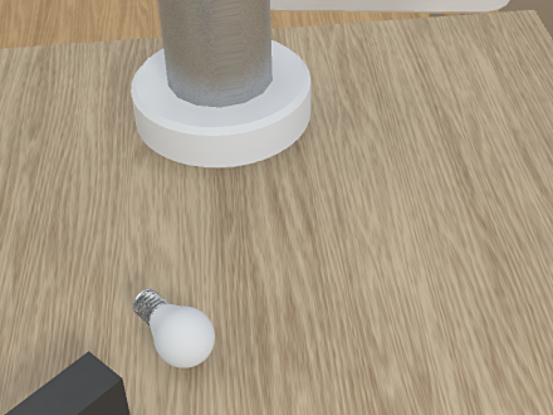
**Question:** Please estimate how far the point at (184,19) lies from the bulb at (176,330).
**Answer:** 21 centimetres

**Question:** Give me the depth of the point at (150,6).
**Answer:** About 212 centimetres.

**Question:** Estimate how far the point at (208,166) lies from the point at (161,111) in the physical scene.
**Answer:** About 5 centimetres apart.

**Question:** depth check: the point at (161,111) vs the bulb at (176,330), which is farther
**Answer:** It would be the point at (161,111).

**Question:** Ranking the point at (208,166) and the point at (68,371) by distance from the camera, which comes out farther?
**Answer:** The point at (208,166) sits farther back.

